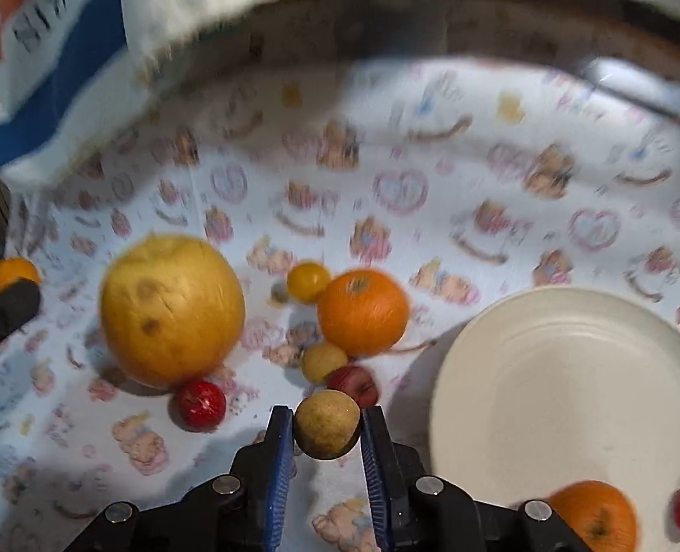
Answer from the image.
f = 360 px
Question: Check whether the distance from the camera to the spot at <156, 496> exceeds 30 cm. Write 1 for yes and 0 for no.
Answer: 0

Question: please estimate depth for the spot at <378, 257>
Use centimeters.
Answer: 25.6 cm.

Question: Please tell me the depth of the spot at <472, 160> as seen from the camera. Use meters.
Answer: 0.198 m.

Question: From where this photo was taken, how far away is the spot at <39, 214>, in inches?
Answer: 14.3 in.

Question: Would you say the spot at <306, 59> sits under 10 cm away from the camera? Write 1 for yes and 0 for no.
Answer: 0

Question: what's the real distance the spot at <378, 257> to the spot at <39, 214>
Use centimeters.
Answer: 45.7 cm.

